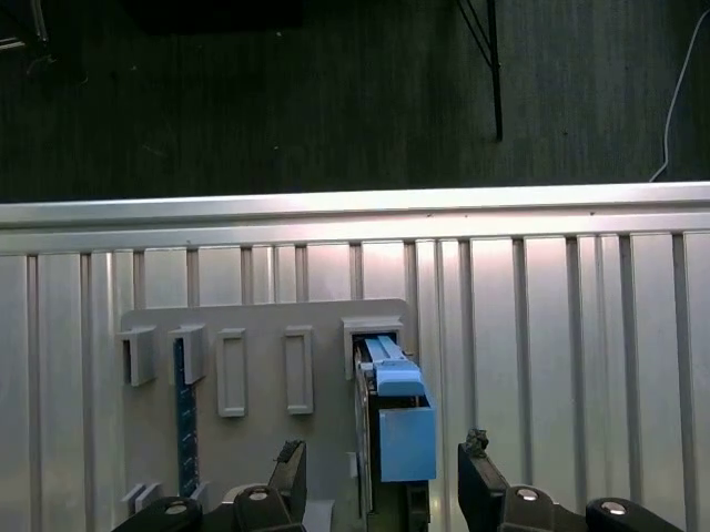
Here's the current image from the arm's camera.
Which is closer: the spot at column 606, row 392, the disk @ column 392, row 427? Tell me briefly.

Looks like the disk @ column 392, row 427.

How far away from the viewer does the spot at column 600, row 27 sit? Tell me briefly.

About 1177 millimeters.

The spot at column 141, row 157 from the spot at column 261, row 81, distance? Tell me briefly.

About 370 millimeters apart.

Relative to the camera, is the spot at column 524, row 36 farther off than the spot at column 287, row 397?

Yep.

Q: distance between the spot at column 600, row 27 and the disk @ column 392, row 427? Tell me briefly.

That's roughly 1409 millimeters.

